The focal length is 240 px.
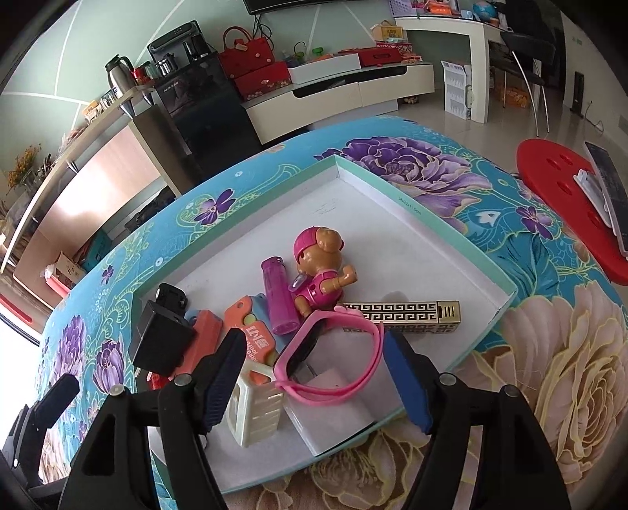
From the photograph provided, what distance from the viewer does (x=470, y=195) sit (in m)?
0.20

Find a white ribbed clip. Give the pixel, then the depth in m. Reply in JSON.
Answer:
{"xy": [257, 412], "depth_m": 0.118}

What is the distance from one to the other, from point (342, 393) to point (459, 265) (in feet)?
0.44

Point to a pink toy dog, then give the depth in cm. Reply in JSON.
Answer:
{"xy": [317, 270], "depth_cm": 17.2}

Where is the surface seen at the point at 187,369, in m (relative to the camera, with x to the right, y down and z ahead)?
(-0.099, 0.079, 0.160)

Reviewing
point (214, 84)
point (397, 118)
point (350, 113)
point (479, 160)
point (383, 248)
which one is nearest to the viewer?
point (383, 248)

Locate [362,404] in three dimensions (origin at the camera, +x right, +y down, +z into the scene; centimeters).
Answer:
(2.8, 7.5, 11.7)

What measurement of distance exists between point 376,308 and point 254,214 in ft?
0.56

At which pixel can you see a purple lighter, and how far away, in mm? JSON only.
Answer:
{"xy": [279, 294], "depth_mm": 175}

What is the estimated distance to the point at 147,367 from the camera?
5.70 inches

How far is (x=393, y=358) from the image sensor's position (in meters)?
0.10

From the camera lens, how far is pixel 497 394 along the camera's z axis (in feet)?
0.20

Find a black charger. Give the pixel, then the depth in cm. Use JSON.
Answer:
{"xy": [159, 345], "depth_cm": 15.0}

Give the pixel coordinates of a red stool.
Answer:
[569, 196]

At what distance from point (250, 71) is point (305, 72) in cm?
30.7

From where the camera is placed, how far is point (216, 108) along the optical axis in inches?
34.83

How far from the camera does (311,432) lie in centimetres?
11.2

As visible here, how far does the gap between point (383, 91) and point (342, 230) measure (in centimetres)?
144.6

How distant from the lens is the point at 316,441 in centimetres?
10.9

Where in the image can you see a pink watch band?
(334, 360)

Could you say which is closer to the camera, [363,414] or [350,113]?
[363,414]

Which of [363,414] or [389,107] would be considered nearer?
[363,414]

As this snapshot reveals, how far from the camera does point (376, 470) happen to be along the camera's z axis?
107mm
